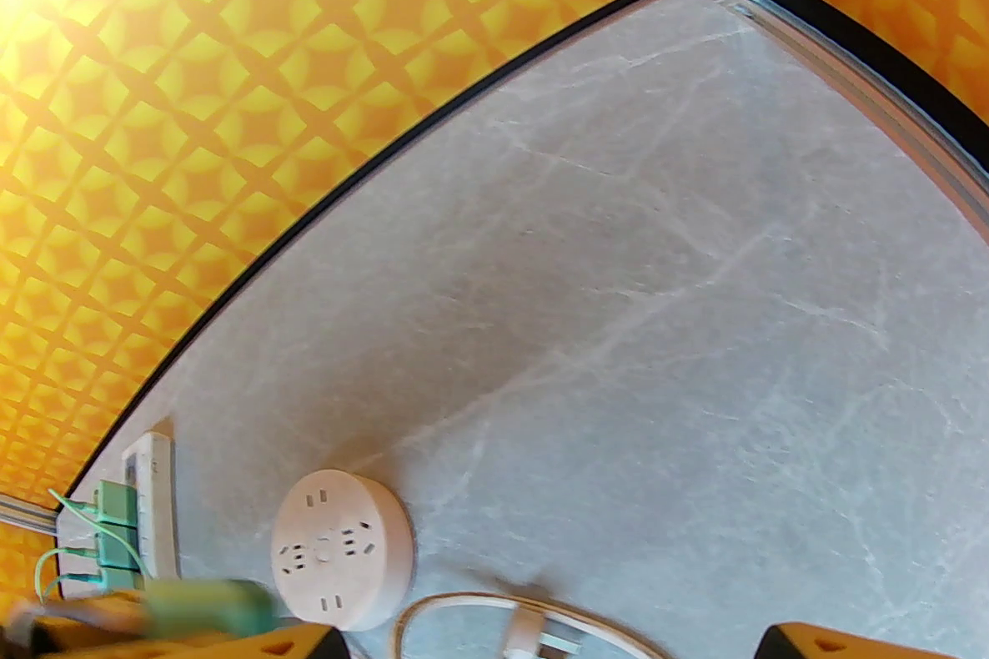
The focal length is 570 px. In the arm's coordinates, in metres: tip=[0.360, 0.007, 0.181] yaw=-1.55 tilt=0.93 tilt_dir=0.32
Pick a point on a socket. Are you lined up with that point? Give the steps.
Socket: at (341, 550)
Spot straight below the gripper: (684, 602)
Offset right in the picture ≈ -0.185 m
Offset up in the picture ≈ 0.028 m
Picture right, in the arm's axes = (cos(yaw), sin(yaw)) = (cos(-1.55), sin(-1.55)) = (0.021, -1.000)
Picture up, in the arm's axes = (-sin(yaw), cos(yaw)) = (1.000, 0.021)
Move = offset right × picture right + offset up × picture up = -0.185 × (0.021, -1.000) + 0.028 × (1.000, 0.021) = (0.024, 0.186) m
Target = tip + move = (0.360, 0.007) + (0.024, 0.186) = (0.384, 0.193) m
Distance to move = √(0.024² + 0.186²) = 0.188 m
Lined up (within 0.02 m)? 0.188 ≥ 0.02, so no
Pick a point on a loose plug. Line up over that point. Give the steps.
Loose plug: at (534, 641)
Spot straight below the gripper: (684, 602)
Offset right in the picture ≈ -0.068 m
Offset up in the picture ≈ -0.016 m
Picture right, in the arm's axes = (cos(yaw), sin(yaw)) = (cos(-1.55), sin(-1.55)) = (0.021, -1.000)
Picture up, in the arm's axes = (-sin(yaw), cos(yaw)) = (1.000, 0.021)
Move = offset right × picture right + offset up × picture up = -0.068 × (0.021, -1.000) + (-0.016) × (1.000, 0.021) = (-0.017, 0.068) m
Target = tip + move = (0.360, 0.007) + (-0.017, 0.068) = (0.343, 0.075) m
Distance to move = √((-0.017)² + 0.068²) = 0.070 m
Lined up before the move (within 0.02 m)? 0.070 ≥ 0.02, so no
